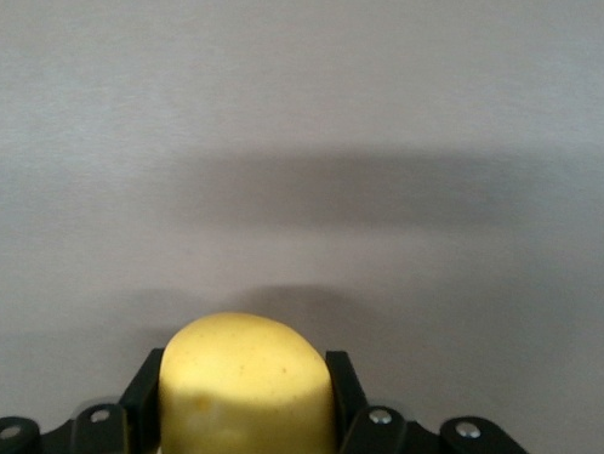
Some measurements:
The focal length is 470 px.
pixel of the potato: (245, 399)
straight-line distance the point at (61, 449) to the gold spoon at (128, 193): no gold spoon visible
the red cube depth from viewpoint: no red cube in this image
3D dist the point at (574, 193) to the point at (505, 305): 5 cm
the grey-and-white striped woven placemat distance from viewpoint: no grey-and-white striped woven placemat in view
